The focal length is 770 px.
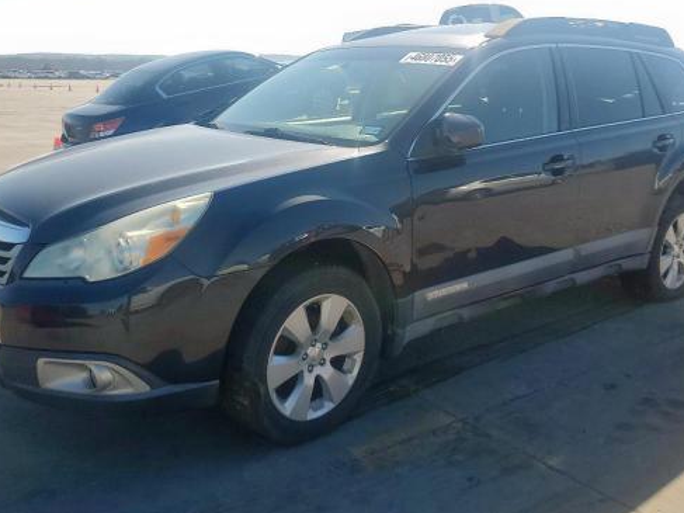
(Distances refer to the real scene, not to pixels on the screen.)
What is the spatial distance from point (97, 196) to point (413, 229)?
1.40 meters

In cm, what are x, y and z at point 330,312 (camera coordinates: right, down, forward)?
(-5, 24, 335)

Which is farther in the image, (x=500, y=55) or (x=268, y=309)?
(x=500, y=55)

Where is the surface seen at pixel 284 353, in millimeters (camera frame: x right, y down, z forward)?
(-246, 413, 3303)

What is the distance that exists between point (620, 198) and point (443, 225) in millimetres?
1572

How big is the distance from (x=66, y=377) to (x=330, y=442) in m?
1.18

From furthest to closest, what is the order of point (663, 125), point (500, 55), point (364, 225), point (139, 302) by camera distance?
point (663, 125), point (500, 55), point (364, 225), point (139, 302)

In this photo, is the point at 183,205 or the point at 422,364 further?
the point at 422,364

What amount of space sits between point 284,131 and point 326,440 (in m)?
1.60

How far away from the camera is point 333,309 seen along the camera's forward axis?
132 inches

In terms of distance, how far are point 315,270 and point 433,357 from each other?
1358mm

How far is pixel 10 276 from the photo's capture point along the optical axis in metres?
2.95

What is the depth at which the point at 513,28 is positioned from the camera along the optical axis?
4240mm

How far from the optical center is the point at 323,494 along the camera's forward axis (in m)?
3.03

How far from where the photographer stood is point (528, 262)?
4.18 meters

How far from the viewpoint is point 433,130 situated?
11.9ft

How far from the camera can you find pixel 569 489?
3087 millimetres

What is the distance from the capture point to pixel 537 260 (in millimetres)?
4233

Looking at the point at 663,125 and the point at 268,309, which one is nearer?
the point at 268,309

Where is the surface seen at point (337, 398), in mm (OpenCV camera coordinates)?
(-19, 634, 3471)

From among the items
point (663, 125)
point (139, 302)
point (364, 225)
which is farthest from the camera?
point (663, 125)

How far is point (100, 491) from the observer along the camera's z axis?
302 centimetres

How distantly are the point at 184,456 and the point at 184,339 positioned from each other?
662 mm
